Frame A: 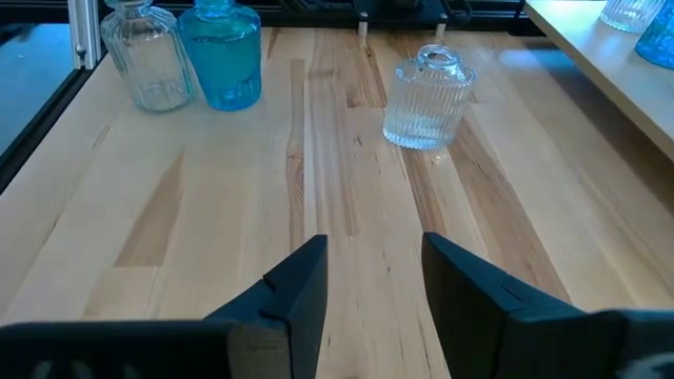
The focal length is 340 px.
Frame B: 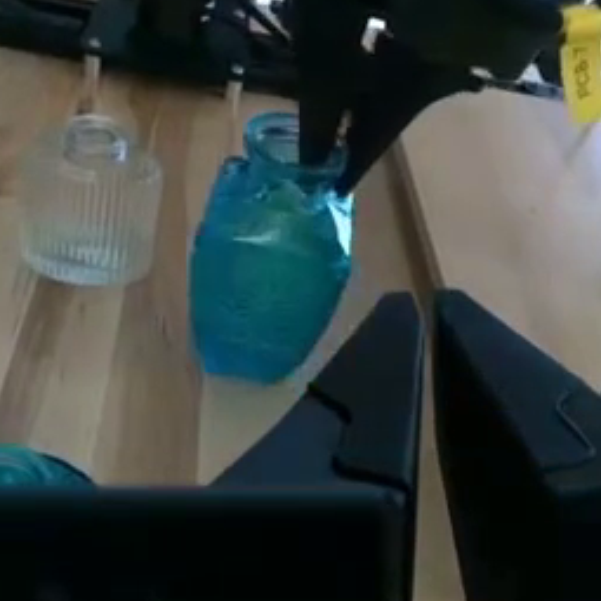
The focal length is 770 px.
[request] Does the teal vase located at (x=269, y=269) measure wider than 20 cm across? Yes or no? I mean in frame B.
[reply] no
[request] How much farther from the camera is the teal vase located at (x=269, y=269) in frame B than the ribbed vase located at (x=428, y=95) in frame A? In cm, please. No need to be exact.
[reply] 5 cm
